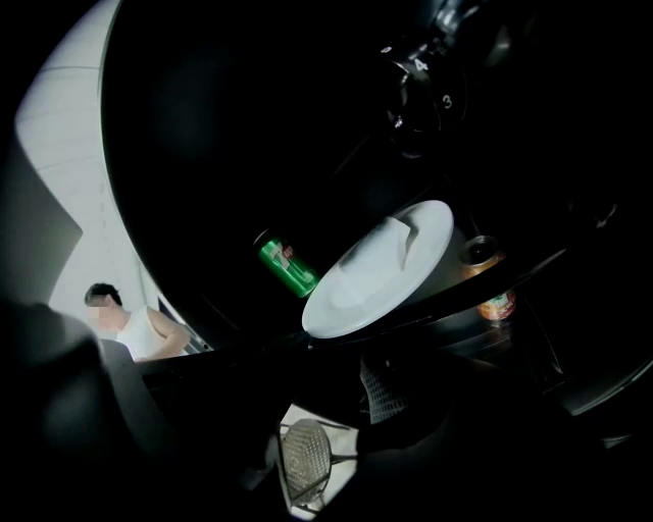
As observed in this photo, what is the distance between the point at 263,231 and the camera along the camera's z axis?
0.199 meters

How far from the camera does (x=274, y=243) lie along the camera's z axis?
0.648 feet

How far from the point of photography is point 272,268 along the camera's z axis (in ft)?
0.666

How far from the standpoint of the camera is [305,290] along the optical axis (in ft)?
0.686

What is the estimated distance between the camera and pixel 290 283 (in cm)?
20.7

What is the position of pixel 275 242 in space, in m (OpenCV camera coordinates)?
(-0.076, -0.024, 0.198)

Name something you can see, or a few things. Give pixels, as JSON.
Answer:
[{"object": "plate", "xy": [401, 282]}]

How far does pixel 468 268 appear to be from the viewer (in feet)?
0.499

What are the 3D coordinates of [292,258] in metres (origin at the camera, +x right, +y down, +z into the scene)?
(-0.054, -0.002, 0.202)

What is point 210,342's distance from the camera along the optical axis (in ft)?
0.470

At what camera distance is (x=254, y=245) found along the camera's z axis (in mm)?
200
